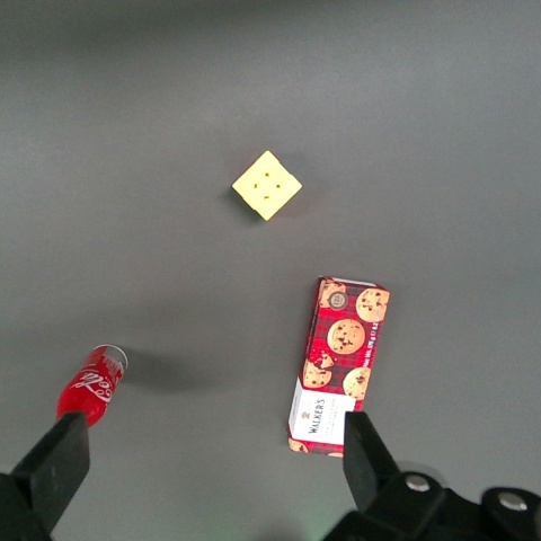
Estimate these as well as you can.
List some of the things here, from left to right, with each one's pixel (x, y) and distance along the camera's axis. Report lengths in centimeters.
red soda bottle: [90, 391], 47.5 cm
yellow sponge: [266, 186], 48.7 cm
red cookie box: [348, 317], 54.4 cm

